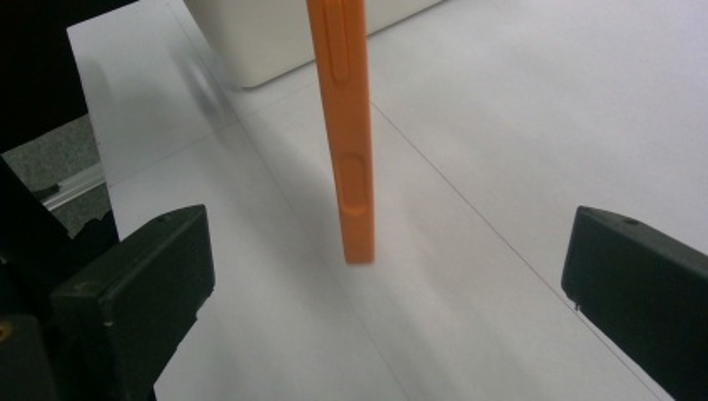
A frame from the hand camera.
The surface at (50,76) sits 89.8 centimetres from the camera.
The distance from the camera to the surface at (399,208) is 22.4 centimetres.
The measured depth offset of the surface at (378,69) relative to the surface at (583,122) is 5.3 centimetres.
